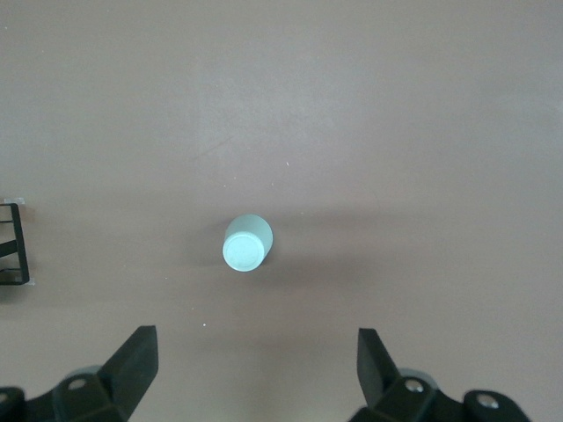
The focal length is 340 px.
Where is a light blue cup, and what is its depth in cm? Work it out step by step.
Location: (249, 236)
Edges: (226, 232), (267, 253)
Size in the image = √((267 − 226)² + (253 − 232)²) = 46 px
Real size ≈ 6.3 cm
Distance = focal length × real size ÷ size in the image = 340 × 6.3 ÷ 46 = 46.6 cm
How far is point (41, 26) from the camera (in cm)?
49.0
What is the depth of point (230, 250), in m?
0.458
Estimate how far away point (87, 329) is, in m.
0.567
